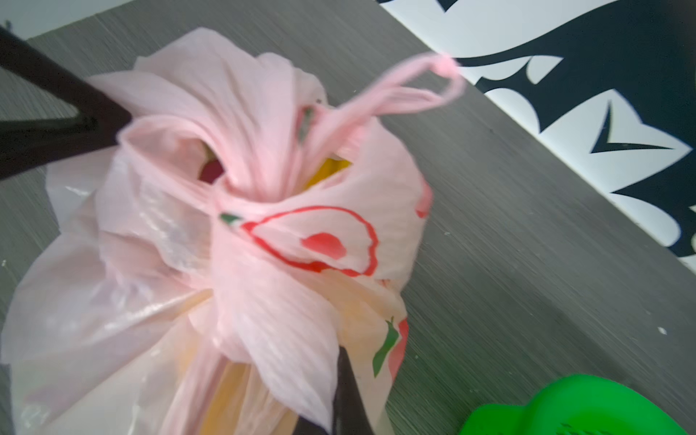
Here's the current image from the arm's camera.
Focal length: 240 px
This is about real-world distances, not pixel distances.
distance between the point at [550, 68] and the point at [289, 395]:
46 centimetres
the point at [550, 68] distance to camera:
32 centimetres
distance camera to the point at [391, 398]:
21 centimetres
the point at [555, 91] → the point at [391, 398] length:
42 centimetres
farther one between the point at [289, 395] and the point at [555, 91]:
the point at [555, 91]
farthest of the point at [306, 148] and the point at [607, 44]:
the point at [607, 44]
